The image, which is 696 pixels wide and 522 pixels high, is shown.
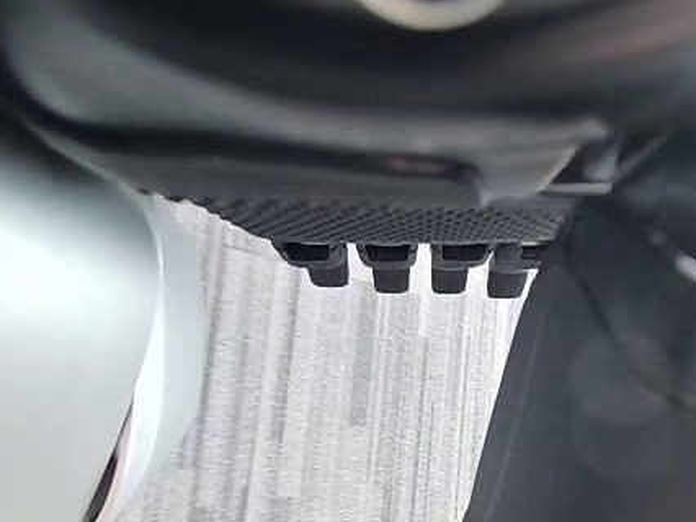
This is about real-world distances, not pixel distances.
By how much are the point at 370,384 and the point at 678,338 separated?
2.278 feet

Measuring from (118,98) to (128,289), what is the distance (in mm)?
44

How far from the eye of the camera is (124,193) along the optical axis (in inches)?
3.76

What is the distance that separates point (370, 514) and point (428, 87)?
0.75m

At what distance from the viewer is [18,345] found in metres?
0.07

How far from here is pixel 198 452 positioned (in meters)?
0.60

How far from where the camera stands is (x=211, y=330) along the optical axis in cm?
62.1

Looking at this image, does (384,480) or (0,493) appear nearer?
(0,493)

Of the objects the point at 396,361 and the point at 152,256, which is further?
the point at 396,361

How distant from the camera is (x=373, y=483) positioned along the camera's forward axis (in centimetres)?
69.7

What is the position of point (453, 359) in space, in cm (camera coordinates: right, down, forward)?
(17.5, 16.5, 78.7)

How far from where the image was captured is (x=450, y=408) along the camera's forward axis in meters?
0.78

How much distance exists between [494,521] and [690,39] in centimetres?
5.4

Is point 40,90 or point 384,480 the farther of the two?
point 384,480

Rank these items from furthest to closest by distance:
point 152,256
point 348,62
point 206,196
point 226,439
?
point 226,439
point 152,256
point 206,196
point 348,62

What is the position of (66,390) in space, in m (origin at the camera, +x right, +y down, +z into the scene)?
(-0.043, 0.021, 0.081)

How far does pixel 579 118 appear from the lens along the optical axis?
47mm

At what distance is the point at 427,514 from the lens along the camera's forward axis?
73.2cm

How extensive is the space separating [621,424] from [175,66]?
5.6 centimetres

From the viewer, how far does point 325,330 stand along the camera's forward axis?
2.271 ft

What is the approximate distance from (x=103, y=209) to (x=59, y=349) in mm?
24

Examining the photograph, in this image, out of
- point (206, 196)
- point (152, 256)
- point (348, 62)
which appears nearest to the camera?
point (348, 62)

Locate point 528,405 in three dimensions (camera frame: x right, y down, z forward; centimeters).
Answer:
(2.1, 1.7, 5.2)
